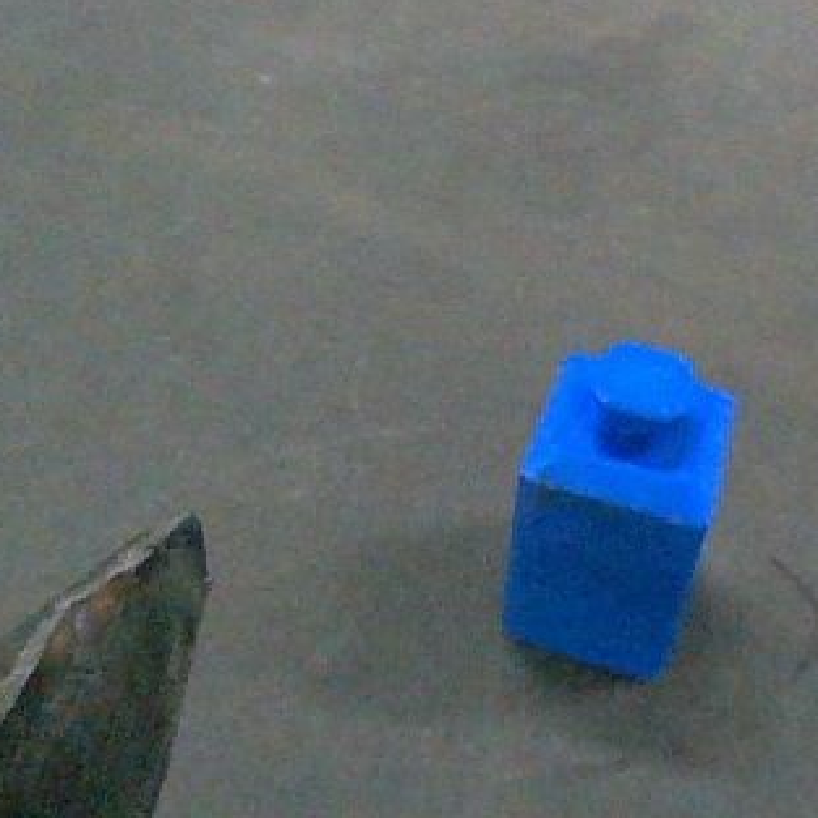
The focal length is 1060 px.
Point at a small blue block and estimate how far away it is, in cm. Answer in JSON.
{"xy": [620, 474], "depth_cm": 25.1}
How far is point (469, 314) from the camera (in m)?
0.405
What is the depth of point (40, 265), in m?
0.403
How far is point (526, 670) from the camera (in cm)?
29.0
